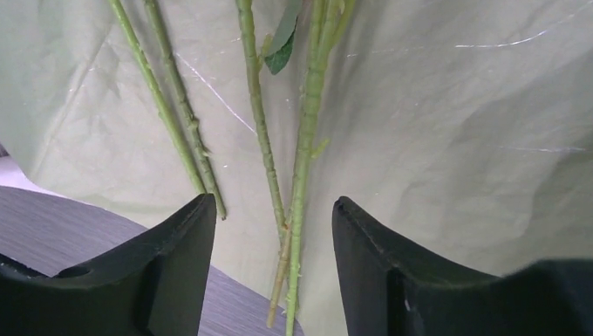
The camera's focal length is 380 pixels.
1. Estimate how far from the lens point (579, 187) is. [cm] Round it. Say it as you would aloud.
Eighteen centimetres
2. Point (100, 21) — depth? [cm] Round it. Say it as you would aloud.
Eighteen centimetres
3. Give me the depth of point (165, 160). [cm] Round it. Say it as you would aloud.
Twenty-two centimetres
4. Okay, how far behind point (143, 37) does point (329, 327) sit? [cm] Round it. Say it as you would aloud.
Eight centimetres
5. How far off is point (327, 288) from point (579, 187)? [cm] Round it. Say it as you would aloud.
Fifteen centimetres
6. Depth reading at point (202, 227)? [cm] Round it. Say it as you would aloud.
Twelve centimetres
